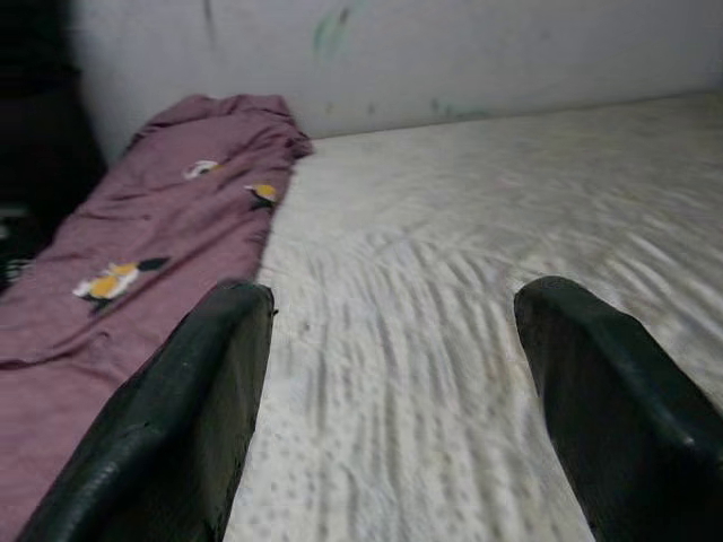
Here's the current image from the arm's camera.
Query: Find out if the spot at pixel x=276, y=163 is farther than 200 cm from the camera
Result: No
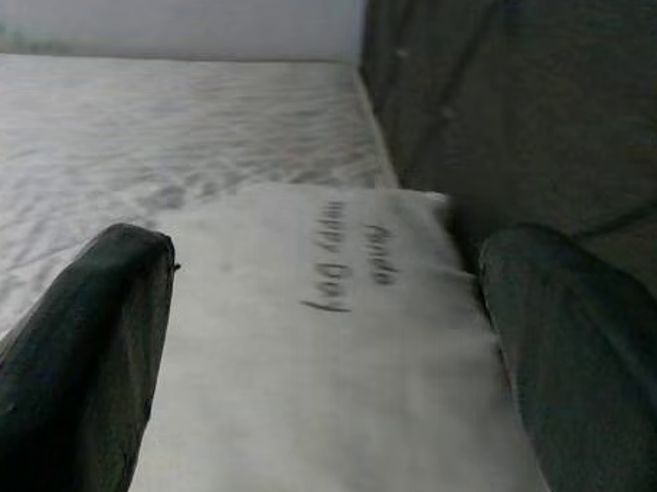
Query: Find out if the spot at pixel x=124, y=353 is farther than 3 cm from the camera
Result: Yes
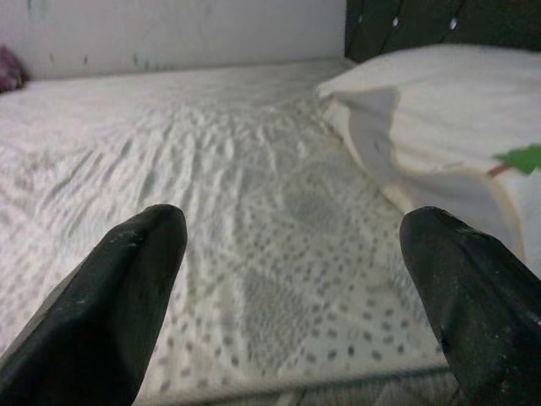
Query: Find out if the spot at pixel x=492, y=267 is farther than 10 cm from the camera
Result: No
